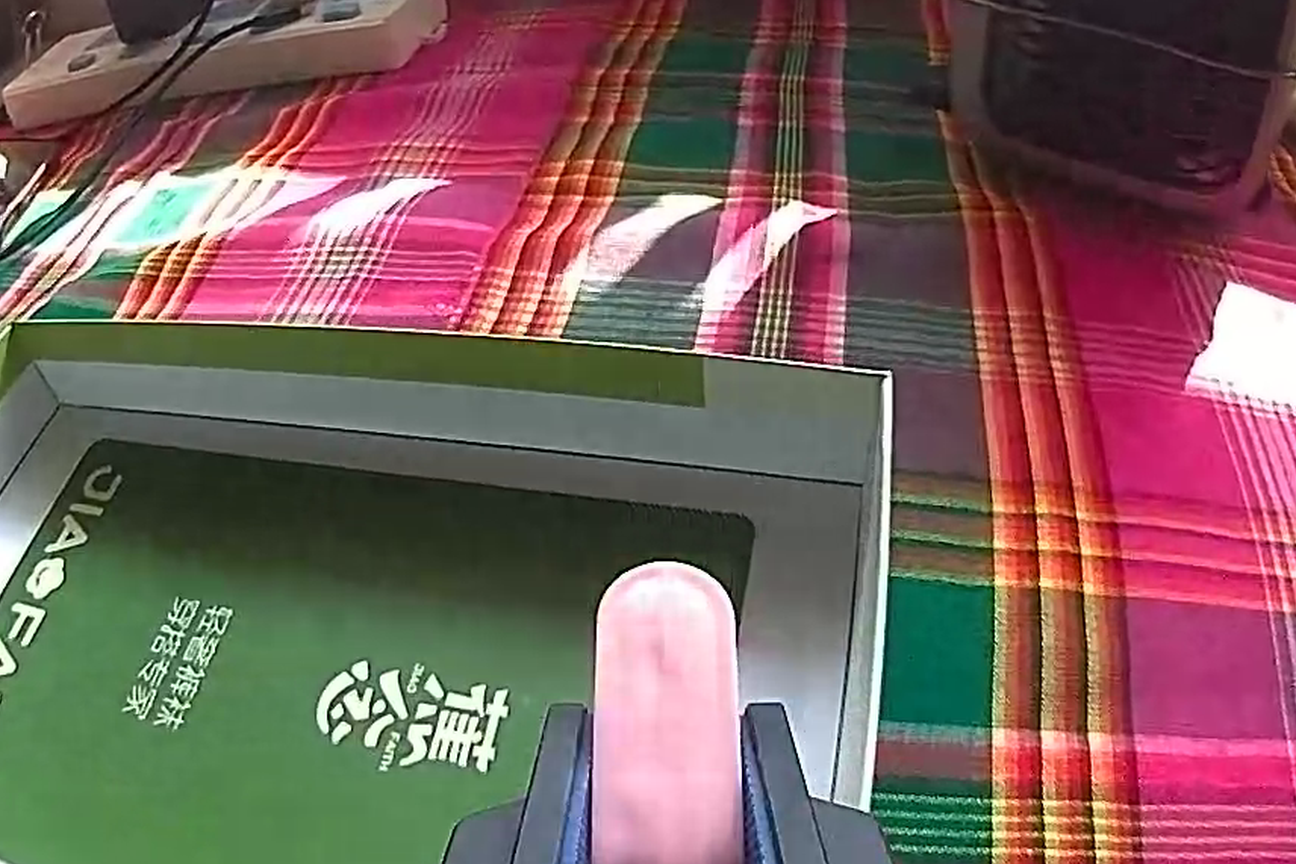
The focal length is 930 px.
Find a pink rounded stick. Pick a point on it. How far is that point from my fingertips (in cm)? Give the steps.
Where the fingertips would meet: pixel (660, 757), depth ~ 12.9 cm
Pink rounded stick: pixel (663, 636), depth ~ 11.8 cm
Ahead = object depth - fingertip depth = 11.8 - 12.9 = -1.1 cm
Right of the fingertips ~ 0.0 cm
Down from the fingertips ~ -1.9 cm
Distance = sqrt(ahead**2 + right**2 + down**2) = sqrt((-1.1)**2 + 0.0**2 + (-1.9)**2) = 2.2 cm
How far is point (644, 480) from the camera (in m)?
0.21
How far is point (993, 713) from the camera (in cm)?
17.3
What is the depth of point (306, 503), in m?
0.21
